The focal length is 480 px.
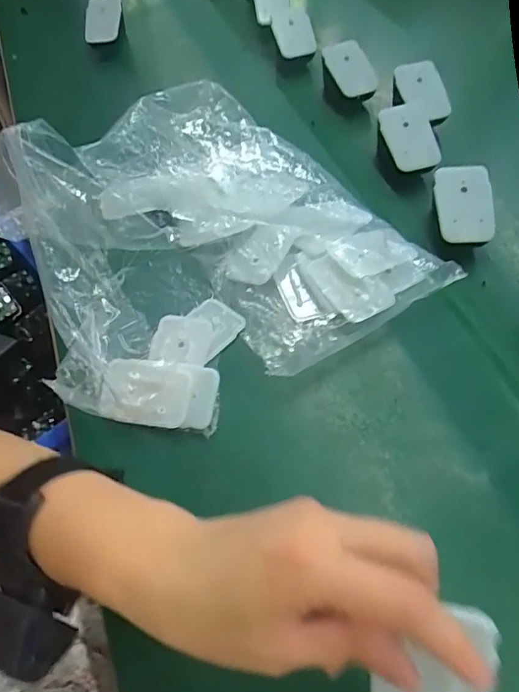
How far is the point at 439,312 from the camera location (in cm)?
36.7

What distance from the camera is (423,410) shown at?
0.331 meters

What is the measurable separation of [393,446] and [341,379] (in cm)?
6.0

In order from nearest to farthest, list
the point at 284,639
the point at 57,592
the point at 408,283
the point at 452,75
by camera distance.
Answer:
the point at 284,639
the point at 57,592
the point at 408,283
the point at 452,75

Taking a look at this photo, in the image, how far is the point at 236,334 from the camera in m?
0.375

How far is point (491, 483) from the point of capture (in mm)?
302

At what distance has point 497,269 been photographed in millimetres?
394

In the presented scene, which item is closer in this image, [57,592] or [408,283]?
[57,592]

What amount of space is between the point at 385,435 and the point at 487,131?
1.471 metres

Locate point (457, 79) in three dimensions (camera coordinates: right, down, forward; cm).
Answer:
(52.3, -70.3, 132.0)

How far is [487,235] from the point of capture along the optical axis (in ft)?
1.278

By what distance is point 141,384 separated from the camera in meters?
0.338

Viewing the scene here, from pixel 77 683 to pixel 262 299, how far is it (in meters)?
0.305

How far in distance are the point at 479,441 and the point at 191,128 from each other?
1.181 ft

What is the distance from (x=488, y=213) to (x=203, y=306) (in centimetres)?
23.7

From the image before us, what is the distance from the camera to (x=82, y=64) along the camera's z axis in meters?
0.665

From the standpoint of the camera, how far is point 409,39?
1266 mm

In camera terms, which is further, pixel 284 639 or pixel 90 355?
pixel 90 355

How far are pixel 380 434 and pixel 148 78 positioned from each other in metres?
0.648

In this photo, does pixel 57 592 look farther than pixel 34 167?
No

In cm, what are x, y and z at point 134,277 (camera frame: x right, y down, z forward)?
(-10.6, -5.8, 41.2)

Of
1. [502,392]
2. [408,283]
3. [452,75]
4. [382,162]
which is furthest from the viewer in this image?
[452,75]

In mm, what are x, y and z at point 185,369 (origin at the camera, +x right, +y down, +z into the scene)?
(-53, 17, 344)
